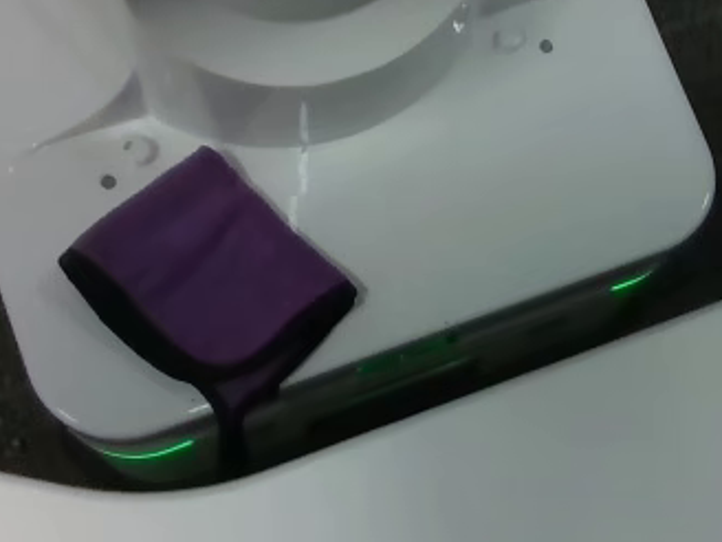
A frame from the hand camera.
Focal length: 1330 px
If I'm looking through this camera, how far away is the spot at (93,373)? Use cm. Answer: 75.4
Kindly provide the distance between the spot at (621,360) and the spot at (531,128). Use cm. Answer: 58.8
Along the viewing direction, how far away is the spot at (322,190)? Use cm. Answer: 77.5
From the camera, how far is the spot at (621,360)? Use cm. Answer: 21.3
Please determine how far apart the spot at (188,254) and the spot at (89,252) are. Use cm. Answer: 5.3
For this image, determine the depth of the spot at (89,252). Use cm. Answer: 75.8
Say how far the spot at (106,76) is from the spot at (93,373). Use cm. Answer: 16.8
